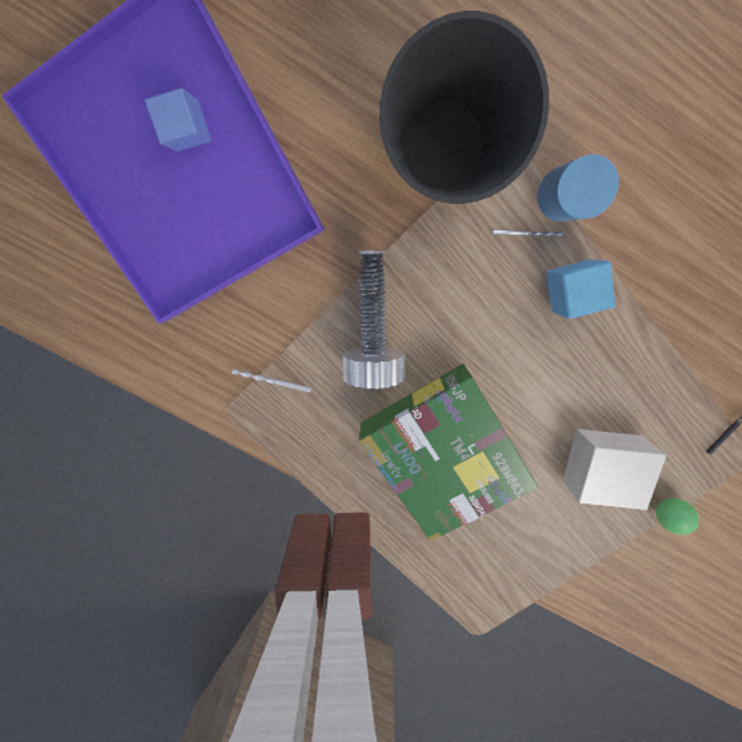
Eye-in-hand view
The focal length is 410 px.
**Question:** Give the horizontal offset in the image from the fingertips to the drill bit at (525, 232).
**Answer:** Right: 12.7 cm.

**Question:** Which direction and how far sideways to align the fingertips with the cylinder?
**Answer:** Right: 14.4 cm.

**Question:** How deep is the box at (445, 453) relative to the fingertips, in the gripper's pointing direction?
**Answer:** 20.3 cm.

